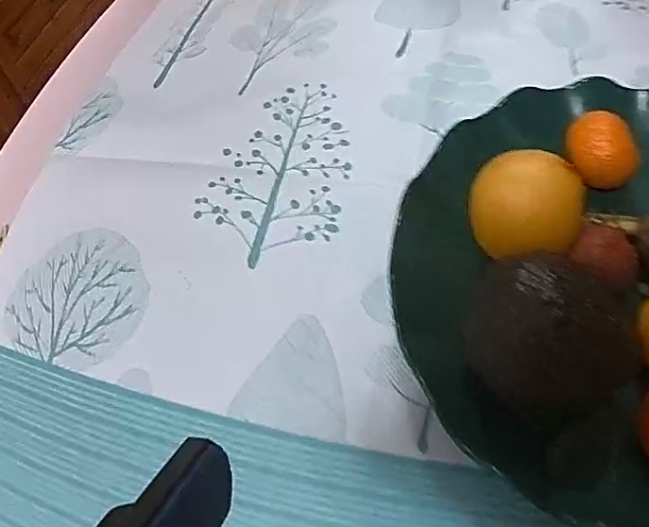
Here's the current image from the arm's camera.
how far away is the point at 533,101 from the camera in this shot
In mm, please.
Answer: 283
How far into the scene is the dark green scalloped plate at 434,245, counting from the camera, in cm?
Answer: 25.4
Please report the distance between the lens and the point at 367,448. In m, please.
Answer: 0.234
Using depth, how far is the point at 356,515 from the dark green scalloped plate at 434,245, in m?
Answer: 0.121
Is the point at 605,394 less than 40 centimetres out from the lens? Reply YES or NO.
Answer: YES
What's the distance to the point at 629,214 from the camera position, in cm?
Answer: 26.2
